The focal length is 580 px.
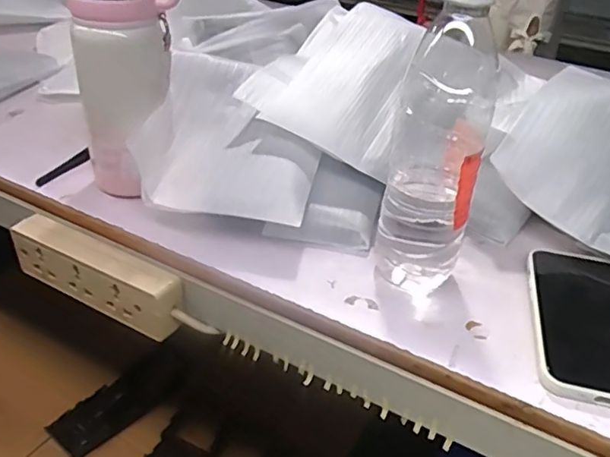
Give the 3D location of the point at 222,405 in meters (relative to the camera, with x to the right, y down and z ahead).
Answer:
(-0.125, 0.269, 0.873)

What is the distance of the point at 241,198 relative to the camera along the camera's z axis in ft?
1.57

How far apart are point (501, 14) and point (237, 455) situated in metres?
1.43

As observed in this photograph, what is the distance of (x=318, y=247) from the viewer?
49.4cm

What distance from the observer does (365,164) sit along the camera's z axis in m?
0.51

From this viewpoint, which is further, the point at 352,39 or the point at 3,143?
the point at 3,143

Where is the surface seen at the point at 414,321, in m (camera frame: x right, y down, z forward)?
(0.080, 0.068, 0.422)

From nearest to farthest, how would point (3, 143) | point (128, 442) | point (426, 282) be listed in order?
point (426, 282) < point (3, 143) < point (128, 442)

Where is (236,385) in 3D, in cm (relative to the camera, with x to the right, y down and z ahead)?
(-10.5, 24.1, 88.5)

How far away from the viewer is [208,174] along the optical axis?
0.51 meters

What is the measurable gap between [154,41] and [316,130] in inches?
6.42

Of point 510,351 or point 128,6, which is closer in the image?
point 510,351

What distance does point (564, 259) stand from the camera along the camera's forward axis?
18.69 inches

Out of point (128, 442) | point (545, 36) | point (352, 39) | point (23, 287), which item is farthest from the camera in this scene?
point (545, 36)

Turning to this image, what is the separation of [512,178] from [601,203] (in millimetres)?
75

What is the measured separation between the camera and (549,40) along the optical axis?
1.66 m

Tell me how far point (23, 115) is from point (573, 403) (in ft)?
2.20

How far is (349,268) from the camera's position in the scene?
47.2 cm

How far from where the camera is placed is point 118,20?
1.597ft

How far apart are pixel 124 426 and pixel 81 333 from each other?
0.38m

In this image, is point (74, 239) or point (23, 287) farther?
point (23, 287)

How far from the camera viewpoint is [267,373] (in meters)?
0.88

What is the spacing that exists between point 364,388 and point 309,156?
0.729 feet
